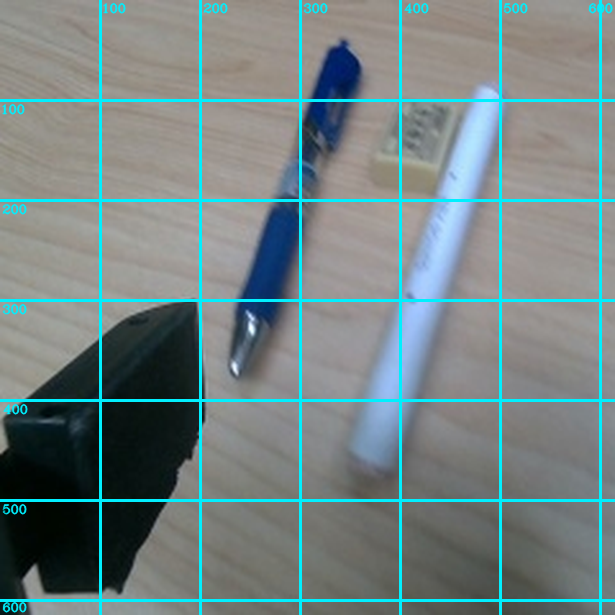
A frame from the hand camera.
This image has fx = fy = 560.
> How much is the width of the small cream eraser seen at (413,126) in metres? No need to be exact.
0.02 meters
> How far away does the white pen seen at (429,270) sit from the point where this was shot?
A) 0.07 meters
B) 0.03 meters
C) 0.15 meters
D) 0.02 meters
C
